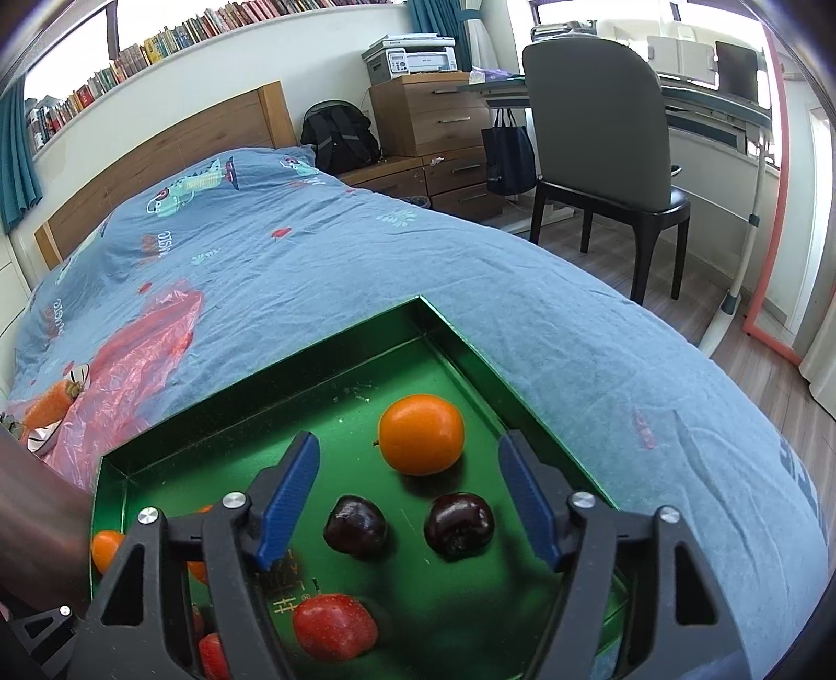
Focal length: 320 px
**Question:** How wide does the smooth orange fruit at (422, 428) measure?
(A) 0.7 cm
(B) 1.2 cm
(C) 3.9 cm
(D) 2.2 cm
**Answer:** C

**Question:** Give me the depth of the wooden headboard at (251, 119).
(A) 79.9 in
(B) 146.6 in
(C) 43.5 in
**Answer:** C

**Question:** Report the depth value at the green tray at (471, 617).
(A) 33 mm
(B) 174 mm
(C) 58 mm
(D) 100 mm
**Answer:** D

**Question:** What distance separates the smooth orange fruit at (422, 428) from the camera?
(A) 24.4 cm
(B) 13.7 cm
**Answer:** B

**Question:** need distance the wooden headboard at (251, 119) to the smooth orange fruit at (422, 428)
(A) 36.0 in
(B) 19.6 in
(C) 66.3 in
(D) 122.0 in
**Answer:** C

